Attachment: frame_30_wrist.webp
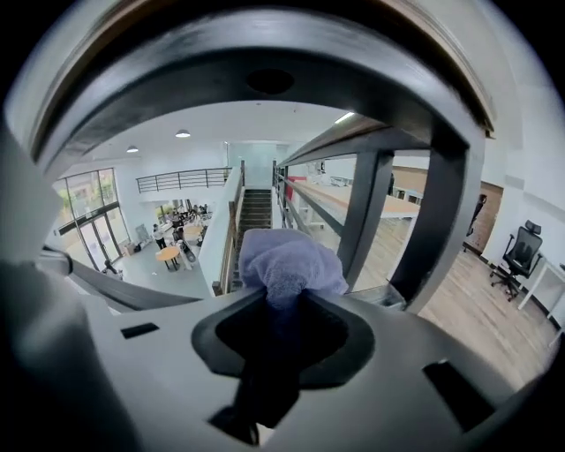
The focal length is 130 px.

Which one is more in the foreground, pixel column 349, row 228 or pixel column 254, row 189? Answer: pixel column 349, row 228
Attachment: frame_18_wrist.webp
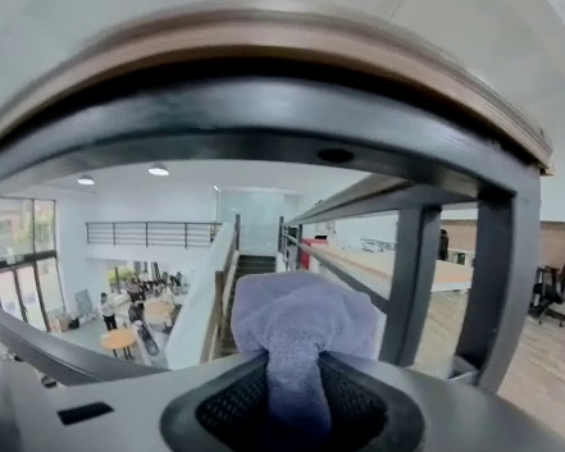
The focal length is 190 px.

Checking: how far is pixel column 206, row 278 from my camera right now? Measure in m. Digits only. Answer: 3.6
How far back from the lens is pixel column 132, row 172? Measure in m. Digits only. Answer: 6.1
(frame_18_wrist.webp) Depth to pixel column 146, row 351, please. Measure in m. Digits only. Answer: 3.7
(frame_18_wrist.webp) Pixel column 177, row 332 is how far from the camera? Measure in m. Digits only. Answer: 2.3
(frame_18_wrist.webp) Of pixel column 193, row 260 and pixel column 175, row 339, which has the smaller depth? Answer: pixel column 175, row 339
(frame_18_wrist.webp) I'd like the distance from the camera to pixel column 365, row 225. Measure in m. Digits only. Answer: 6.2
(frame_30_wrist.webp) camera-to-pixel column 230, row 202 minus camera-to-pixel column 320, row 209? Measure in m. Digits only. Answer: 3.7
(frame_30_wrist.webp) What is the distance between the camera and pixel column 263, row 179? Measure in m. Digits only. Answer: 7.2
